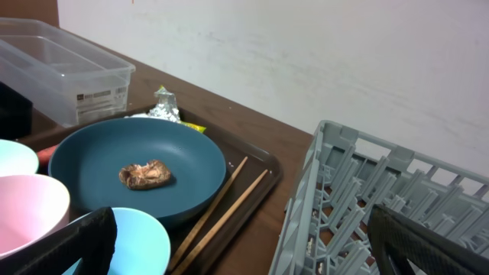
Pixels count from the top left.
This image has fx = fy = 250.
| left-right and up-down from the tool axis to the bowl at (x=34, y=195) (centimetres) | 16.7 left; 5.4 down |
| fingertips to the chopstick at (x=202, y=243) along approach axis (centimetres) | 12.8 |
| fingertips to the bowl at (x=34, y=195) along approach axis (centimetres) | 8.6 |
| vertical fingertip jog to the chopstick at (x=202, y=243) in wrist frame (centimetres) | 15.1 down |
